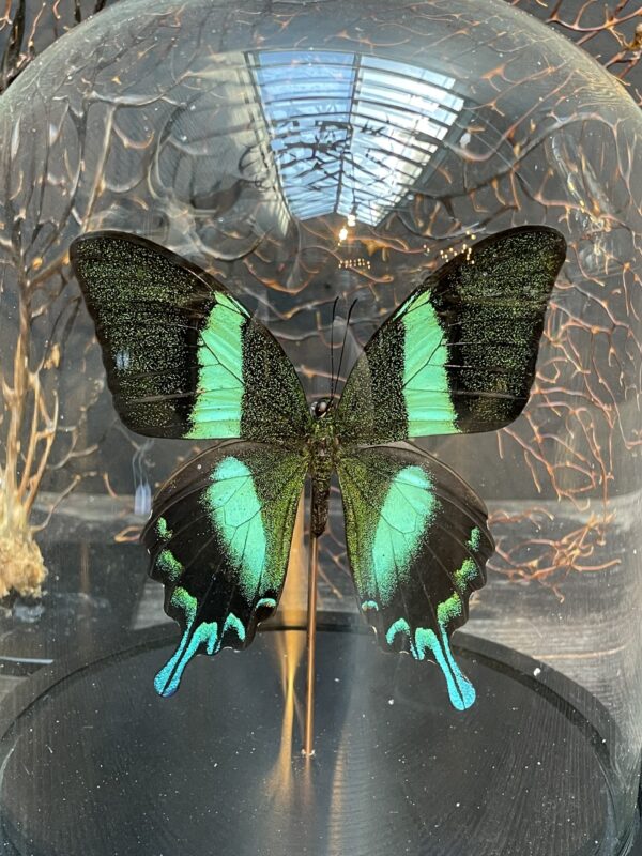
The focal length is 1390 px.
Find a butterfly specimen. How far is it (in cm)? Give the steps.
Pixel: (289, 441)
Opposite edges: (131, 428), (520, 411)
Size in the image = sqrt((520 - 131)^2 + (428 - 411)^2) = 389 px
Physical size ≈ 9.1 cm
Distance from the camera = focal length * physical size / size in the image = 1390 * 9.1 / 389 = 32.5 cm
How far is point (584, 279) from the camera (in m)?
0.351
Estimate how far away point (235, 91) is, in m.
0.332
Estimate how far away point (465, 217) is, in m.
0.346
